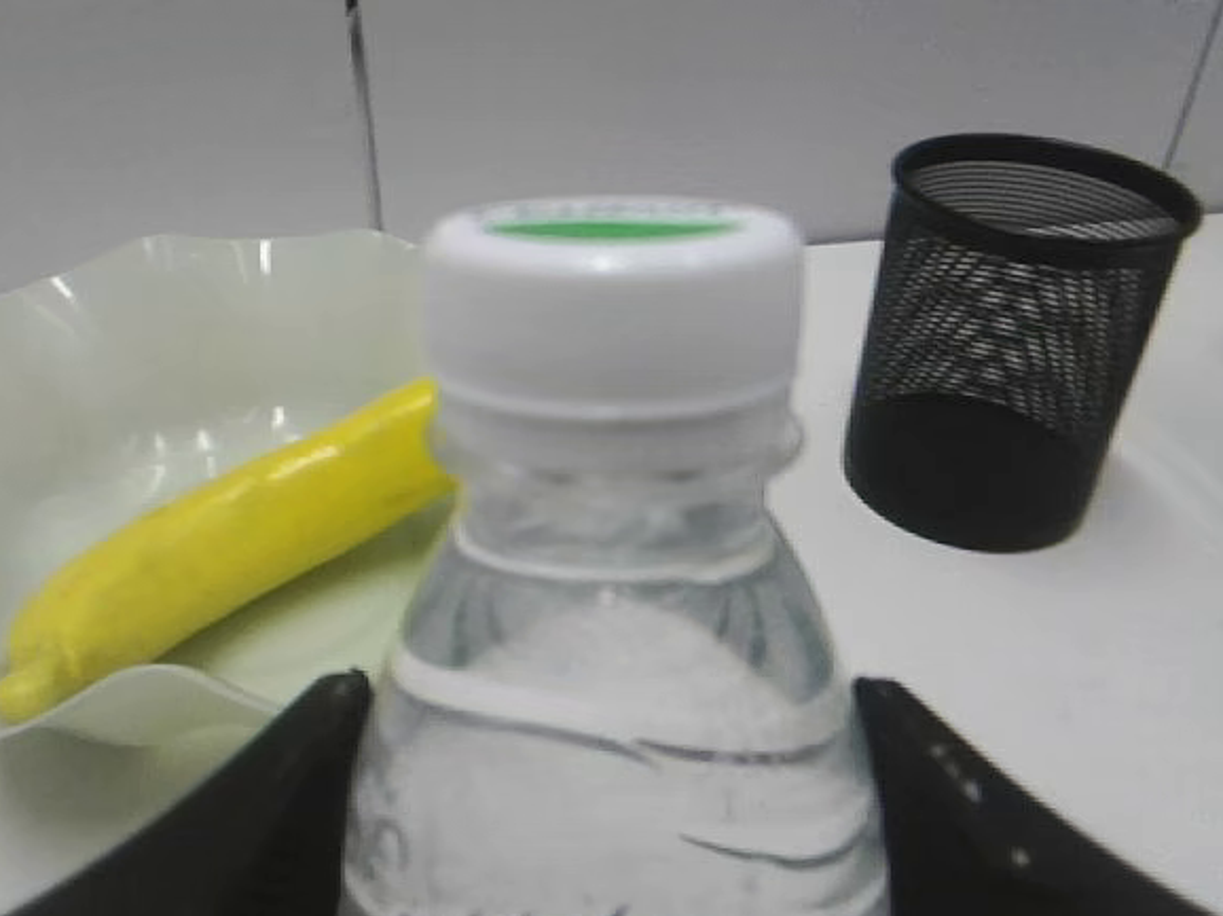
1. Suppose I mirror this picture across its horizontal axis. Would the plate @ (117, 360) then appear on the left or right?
Left.
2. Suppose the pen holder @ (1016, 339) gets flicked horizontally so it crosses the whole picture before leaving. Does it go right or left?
Left.
